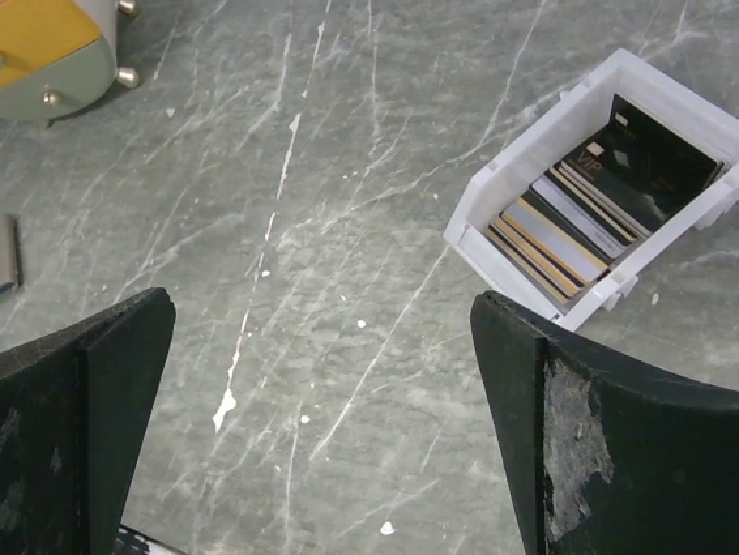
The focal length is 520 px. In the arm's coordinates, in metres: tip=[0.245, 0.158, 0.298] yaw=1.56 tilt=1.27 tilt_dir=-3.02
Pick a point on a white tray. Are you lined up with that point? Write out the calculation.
White tray: pixel (714, 131)
Where the gripper would land if it went straight down: (477, 380)
Offset right in the image ≈ 0.174 m
Offset up in the image ≈ 0.144 m
Image right, in the arm's axes = (cos(yaw), sin(yaw)) = (cos(1.56), sin(1.56)) = (0.011, 1.000)
Image up, in the arm's axes = (-sin(yaw), cos(yaw)) = (-1.000, 0.011)
Move = offset right · image right + offset up · image up = 0.174 · (0.011, 1.000) + 0.144 · (-1.000, 0.011) = (-0.142, 0.176) m
Target = tip + move = (0.245, 0.158) + (-0.142, 0.176) = (0.103, 0.334) m
Length of the move = √((-0.142)² + 0.176²) = 0.226 m
Lined up (within 0.02 m)? 0.226 ≥ 0.02, so no
